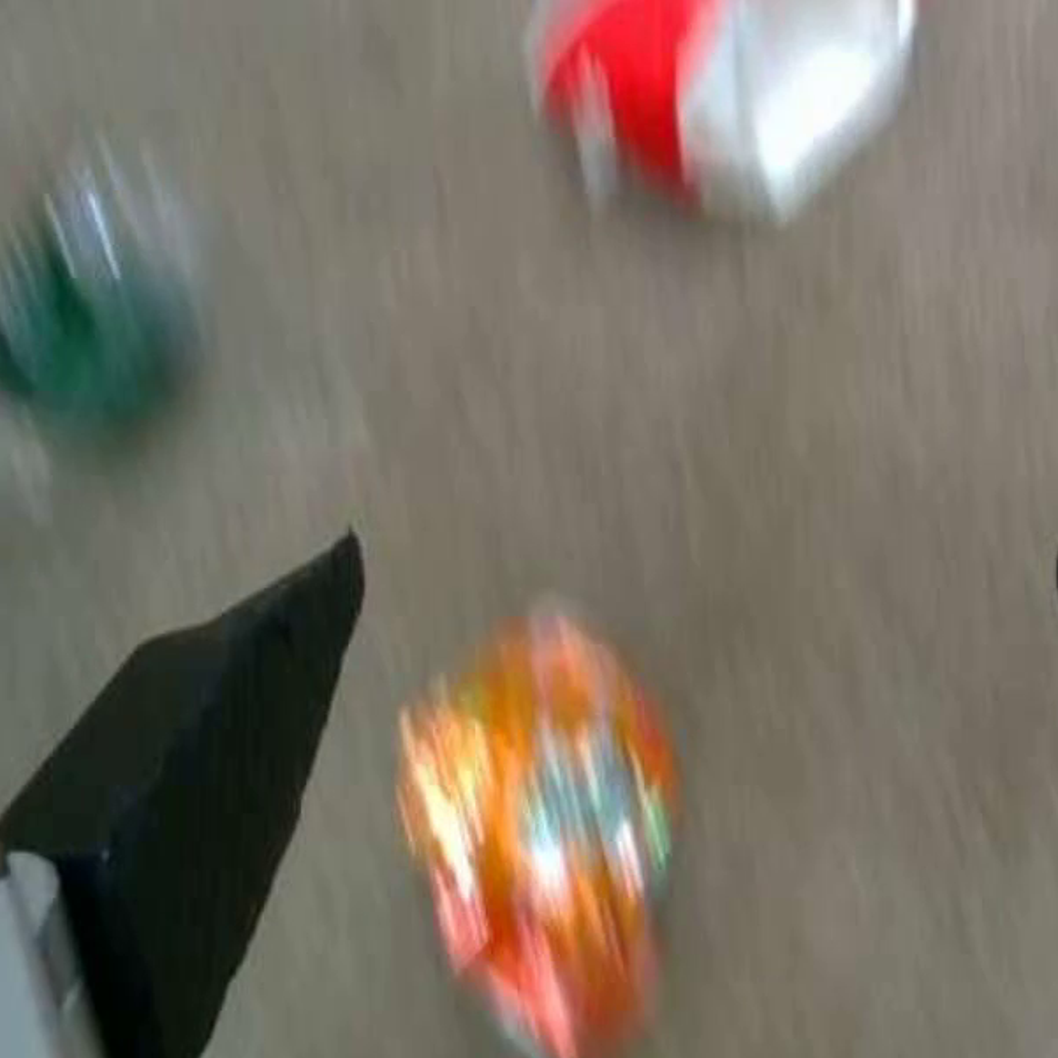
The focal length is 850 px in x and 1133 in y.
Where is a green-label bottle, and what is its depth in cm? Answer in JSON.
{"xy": [83, 319], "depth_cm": 34.4}
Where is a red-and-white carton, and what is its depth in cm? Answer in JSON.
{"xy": [722, 66], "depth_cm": 31.8}
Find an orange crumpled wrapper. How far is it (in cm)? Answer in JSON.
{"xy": [541, 828], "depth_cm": 24.6}
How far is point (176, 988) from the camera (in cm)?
7.9
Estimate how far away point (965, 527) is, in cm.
29.5
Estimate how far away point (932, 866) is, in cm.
27.0
